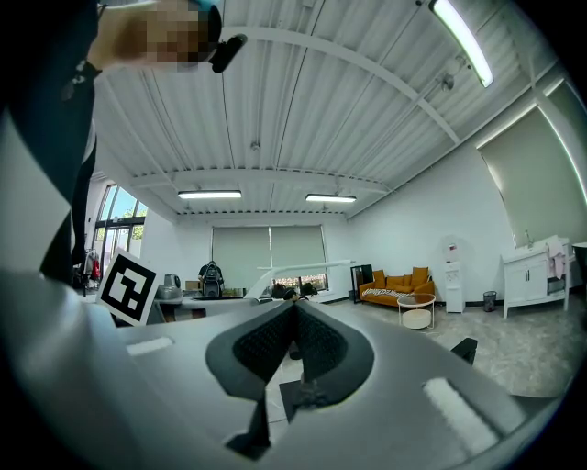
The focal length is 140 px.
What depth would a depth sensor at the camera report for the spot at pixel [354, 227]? 13.9 feet
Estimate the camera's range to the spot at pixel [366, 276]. 11.2 feet
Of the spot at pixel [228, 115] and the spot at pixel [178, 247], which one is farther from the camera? the spot at pixel [178, 247]
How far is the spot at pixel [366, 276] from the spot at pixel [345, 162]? 9.6 feet
